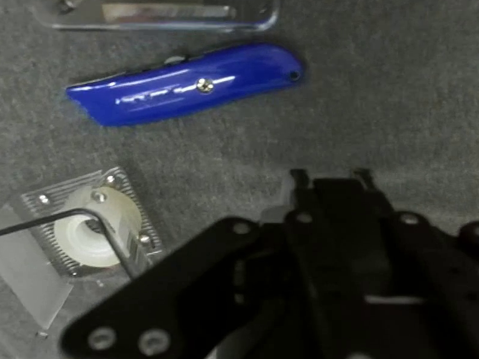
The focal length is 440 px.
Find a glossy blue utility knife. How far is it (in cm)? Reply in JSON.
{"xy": [187, 84], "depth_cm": 25.9}
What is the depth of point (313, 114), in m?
0.284
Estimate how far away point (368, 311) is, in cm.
8.3
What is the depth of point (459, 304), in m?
0.086
